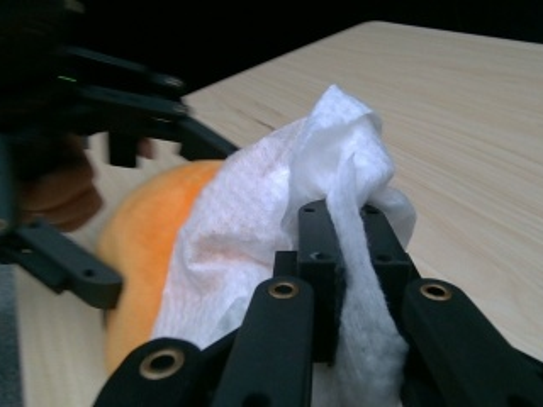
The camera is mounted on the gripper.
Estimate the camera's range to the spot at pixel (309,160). 11.1 cm
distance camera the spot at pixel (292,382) 4.9 cm
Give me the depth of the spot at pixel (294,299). 6.6 cm
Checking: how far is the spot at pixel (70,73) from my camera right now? 18.8 cm
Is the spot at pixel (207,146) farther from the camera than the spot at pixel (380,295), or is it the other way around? the spot at pixel (207,146)
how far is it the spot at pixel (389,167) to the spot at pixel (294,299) 5.0 cm
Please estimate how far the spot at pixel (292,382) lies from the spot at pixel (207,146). 15.3 cm
